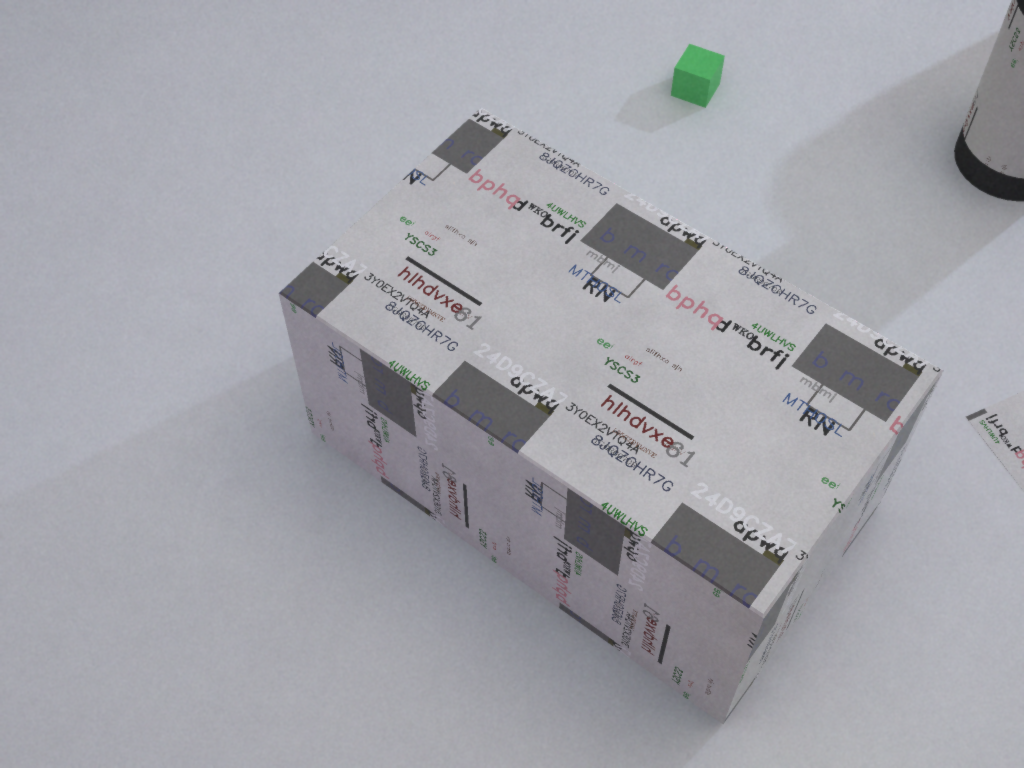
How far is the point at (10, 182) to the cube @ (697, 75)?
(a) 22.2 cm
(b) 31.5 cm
b
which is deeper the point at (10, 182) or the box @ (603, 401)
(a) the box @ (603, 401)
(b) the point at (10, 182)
b
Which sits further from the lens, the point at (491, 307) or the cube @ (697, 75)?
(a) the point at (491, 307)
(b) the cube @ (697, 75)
b
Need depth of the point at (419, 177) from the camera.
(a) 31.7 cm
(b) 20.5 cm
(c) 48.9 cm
c
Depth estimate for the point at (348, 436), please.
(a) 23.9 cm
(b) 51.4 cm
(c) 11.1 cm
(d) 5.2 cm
b
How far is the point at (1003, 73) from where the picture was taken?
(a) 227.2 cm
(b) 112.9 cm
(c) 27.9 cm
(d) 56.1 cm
d
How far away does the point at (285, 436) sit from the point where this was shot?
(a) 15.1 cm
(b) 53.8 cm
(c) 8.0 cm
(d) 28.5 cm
b
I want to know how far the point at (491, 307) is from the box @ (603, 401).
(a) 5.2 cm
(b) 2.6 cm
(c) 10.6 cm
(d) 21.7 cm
a
